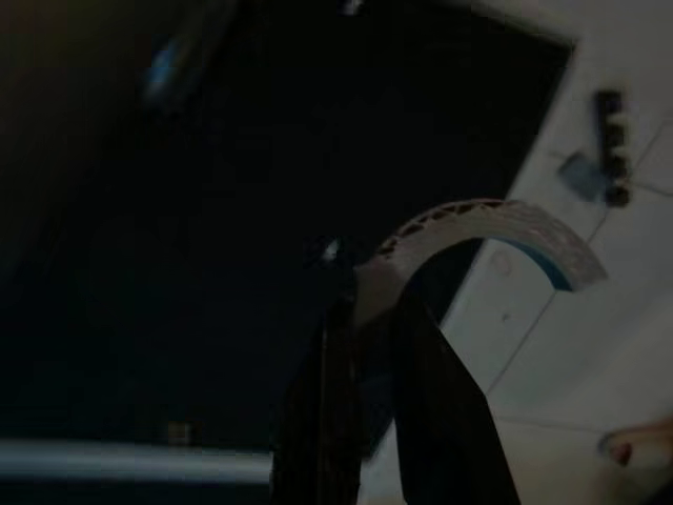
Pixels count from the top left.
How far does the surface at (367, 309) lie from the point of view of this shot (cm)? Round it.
Depth: 9 centimetres.
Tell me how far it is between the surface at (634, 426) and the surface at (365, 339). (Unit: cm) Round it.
About 98 centimetres.
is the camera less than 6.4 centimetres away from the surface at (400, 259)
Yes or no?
No
